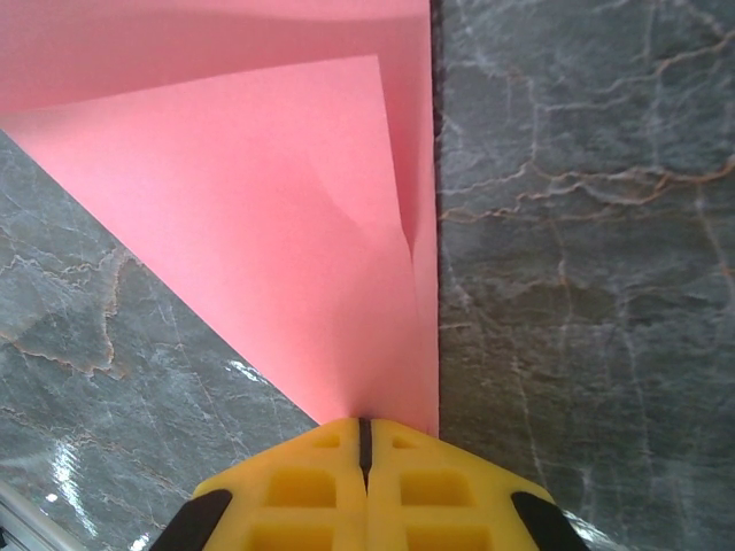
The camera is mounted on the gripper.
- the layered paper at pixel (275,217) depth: 8.3cm
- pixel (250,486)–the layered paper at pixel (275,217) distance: 4.5cm
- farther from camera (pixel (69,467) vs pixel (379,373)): pixel (69,467)
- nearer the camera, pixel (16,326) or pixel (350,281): pixel (350,281)
